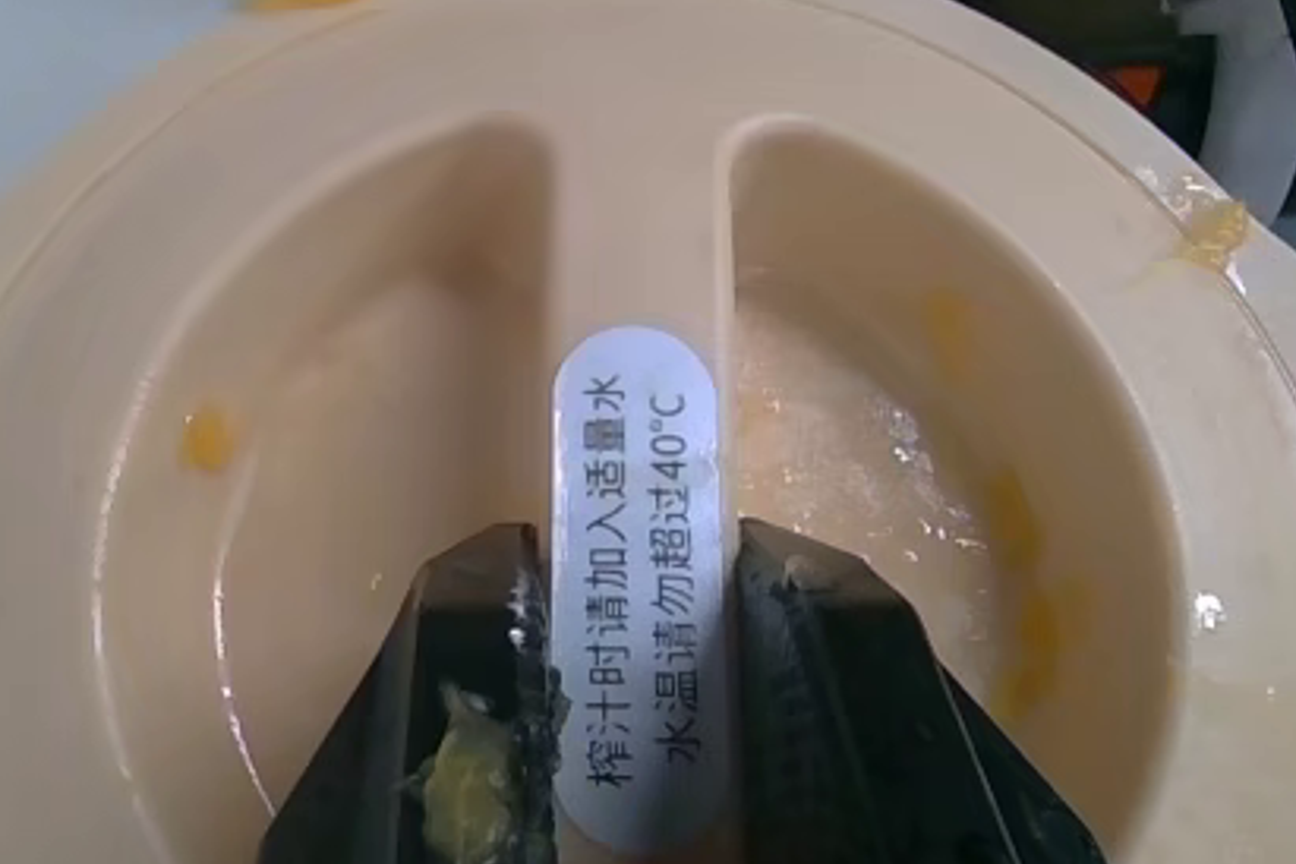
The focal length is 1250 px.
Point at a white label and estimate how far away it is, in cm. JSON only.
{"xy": [641, 651], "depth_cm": 9.0}
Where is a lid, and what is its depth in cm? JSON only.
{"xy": [121, 487], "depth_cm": 10.5}
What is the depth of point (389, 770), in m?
0.068
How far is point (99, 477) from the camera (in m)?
0.105
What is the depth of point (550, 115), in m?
0.116
